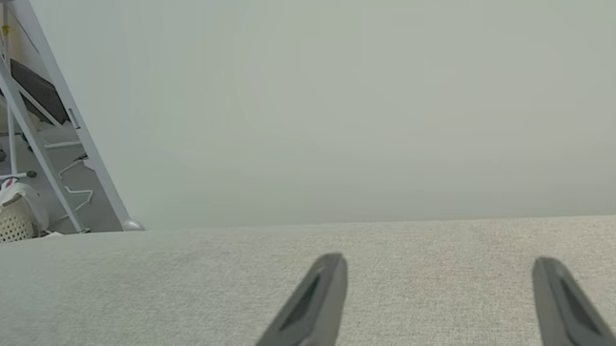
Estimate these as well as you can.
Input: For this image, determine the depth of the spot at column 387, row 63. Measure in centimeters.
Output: 58.9 centimeters
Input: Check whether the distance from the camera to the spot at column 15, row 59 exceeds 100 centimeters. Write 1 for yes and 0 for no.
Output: 1
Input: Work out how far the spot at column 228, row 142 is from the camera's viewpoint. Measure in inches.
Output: 29.1 inches
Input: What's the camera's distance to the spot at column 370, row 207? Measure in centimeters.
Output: 68.6 centimeters
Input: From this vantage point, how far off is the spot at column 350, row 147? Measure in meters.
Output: 0.658 meters
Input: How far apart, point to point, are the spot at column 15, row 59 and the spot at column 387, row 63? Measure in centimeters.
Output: 226.4 centimeters
